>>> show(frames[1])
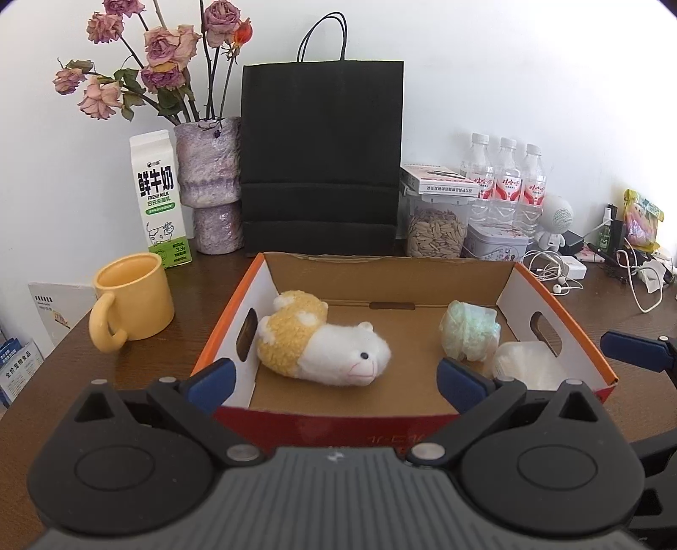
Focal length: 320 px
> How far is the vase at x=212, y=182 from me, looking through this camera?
46.7 cm
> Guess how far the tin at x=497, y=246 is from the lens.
48.2 cm
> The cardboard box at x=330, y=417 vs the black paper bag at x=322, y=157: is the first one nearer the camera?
Yes
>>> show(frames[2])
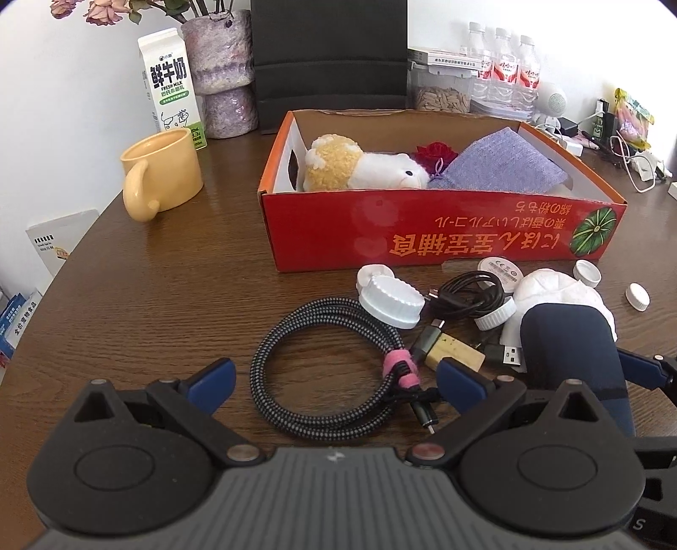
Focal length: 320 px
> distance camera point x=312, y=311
20.0 cm
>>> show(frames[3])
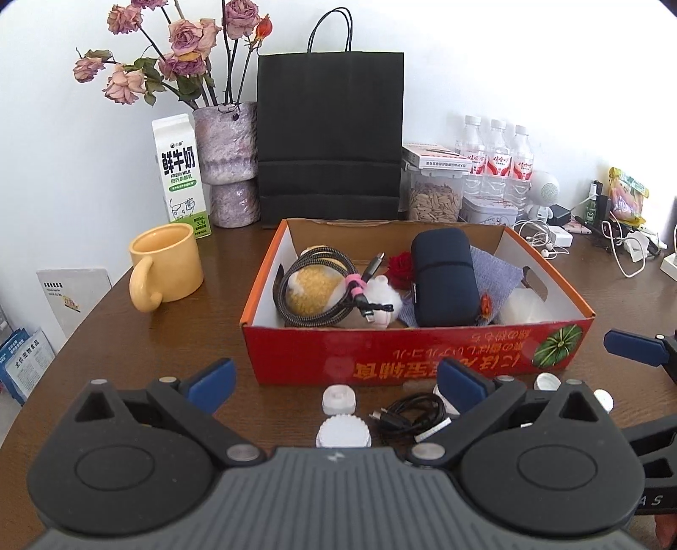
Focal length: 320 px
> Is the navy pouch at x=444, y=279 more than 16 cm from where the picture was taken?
Yes
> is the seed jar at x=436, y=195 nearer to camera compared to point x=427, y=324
No
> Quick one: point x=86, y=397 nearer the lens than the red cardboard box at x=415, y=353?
Yes
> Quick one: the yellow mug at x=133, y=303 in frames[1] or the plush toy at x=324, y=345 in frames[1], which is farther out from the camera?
The yellow mug
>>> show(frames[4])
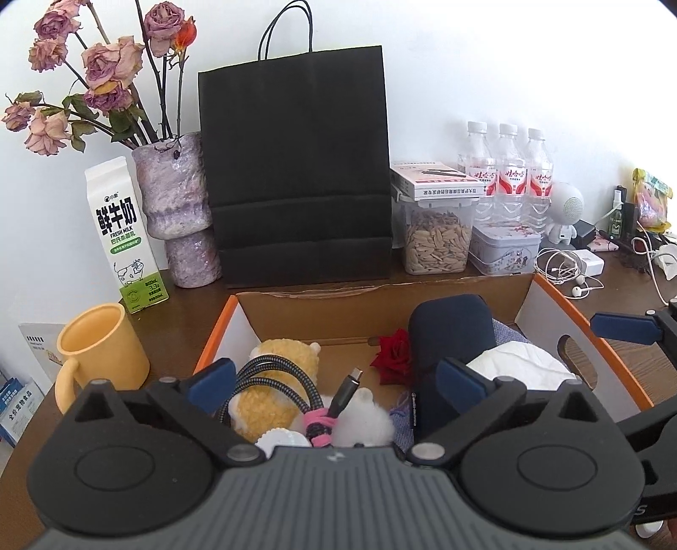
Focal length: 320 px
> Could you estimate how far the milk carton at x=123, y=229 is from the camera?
37.4 cm
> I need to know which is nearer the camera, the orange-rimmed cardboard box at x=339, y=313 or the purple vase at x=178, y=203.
The orange-rimmed cardboard box
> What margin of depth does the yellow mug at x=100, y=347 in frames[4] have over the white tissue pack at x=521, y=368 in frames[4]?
5.2 cm
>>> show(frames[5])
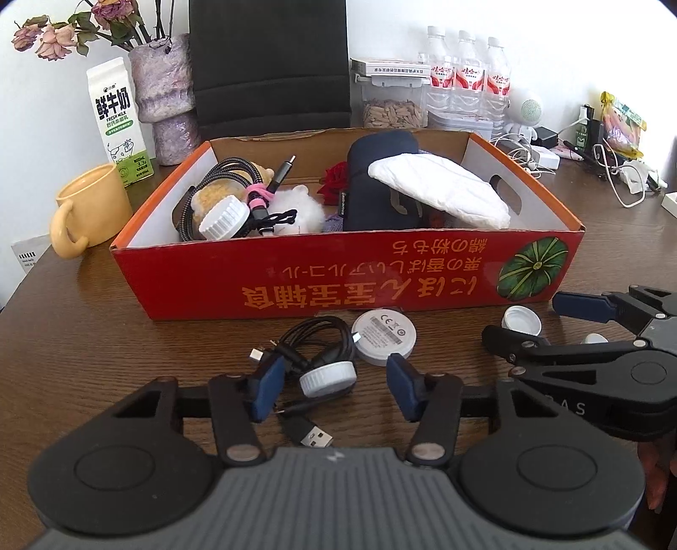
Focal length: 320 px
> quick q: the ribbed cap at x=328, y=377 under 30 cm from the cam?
Yes
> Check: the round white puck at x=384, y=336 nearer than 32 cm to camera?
Yes
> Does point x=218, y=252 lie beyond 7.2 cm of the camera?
Yes
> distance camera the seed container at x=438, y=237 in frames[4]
42.9 cm
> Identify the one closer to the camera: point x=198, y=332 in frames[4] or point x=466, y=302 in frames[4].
Point x=466, y=302 in frames[4]
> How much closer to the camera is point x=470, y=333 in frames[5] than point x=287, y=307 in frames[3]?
12.1 cm
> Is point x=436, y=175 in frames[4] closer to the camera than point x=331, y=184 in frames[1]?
Yes
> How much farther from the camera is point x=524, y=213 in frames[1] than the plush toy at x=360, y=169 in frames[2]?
26.4 cm
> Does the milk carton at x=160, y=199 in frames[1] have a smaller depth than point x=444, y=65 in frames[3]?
Yes
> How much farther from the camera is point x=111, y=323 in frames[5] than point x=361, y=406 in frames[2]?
6.6 cm
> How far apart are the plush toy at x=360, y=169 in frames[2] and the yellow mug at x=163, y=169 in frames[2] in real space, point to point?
21.7 cm
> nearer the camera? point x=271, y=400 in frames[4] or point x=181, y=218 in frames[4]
Point x=271, y=400 in frames[4]
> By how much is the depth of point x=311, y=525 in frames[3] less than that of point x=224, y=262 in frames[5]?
13.6 cm
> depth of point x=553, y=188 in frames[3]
56.2 cm
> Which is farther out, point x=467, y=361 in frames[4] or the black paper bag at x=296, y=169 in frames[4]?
The black paper bag at x=296, y=169 in frames[4]
